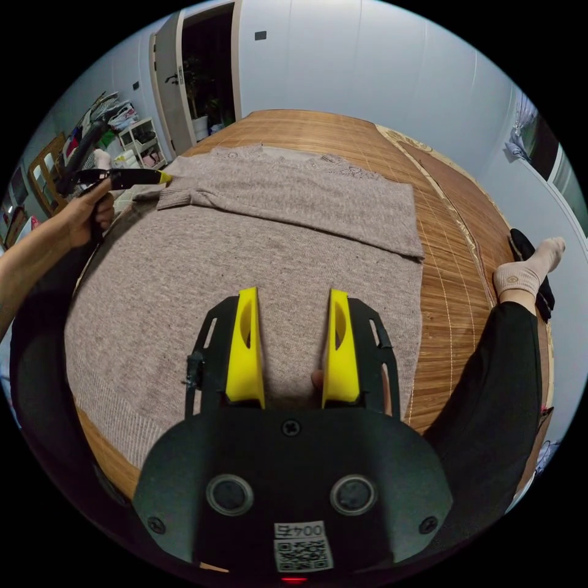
Question: Depth of the spot at pixel x=333, y=206 minus depth of the spot at pixel x=411, y=350 (centimetres)?
Answer: The spot at pixel x=333, y=206 is 7.9 centimeters farther back.

Question: What is the depth value of the spread sweater at x=245, y=245 (centimetres)?
Answer: 18.8 centimeters.

